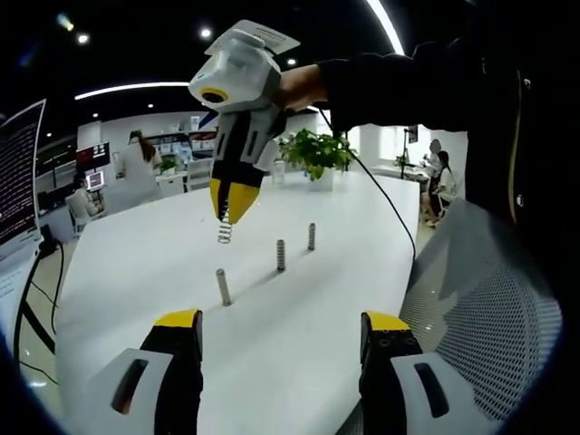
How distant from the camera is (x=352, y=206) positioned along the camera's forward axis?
72.1 centimetres

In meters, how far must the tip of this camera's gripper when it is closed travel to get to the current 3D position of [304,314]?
0.142

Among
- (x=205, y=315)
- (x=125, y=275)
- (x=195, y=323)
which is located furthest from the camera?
(x=125, y=275)

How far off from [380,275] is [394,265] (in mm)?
55

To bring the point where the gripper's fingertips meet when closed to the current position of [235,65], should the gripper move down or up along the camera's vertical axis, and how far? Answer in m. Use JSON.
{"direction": "up", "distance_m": 0.193}

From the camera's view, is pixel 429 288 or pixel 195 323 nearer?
pixel 195 323

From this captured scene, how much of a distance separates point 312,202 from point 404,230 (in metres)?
0.391

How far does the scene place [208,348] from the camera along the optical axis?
181 millimetres

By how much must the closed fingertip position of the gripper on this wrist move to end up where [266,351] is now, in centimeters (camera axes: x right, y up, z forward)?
(-2.5, -8.6, 6.9)

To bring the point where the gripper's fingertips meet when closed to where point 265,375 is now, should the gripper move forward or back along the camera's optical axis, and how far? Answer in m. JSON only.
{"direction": "forward", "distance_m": 0.038}

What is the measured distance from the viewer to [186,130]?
15.252 feet

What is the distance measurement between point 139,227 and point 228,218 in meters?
0.580

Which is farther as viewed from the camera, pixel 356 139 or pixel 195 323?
pixel 356 139

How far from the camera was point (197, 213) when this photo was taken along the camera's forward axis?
2.221 feet

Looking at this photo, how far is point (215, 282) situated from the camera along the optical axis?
304 millimetres

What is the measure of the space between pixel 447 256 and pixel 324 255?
0.798 ft

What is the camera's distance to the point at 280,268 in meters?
0.339

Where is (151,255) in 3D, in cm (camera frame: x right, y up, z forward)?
(-32.3, -7.3, 37.8)

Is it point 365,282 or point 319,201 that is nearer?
point 365,282

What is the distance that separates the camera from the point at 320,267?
344 millimetres

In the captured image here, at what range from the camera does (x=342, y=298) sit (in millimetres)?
265

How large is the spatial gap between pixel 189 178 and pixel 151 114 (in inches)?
139.50

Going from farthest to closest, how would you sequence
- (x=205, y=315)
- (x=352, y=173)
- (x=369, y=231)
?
1. (x=352, y=173)
2. (x=369, y=231)
3. (x=205, y=315)

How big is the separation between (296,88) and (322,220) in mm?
436

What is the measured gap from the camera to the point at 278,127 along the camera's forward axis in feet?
0.575

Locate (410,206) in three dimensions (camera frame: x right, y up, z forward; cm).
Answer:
(57.7, 8.6, 74.5)

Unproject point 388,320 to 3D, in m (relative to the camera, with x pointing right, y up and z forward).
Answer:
(0.062, -0.058, 0.093)
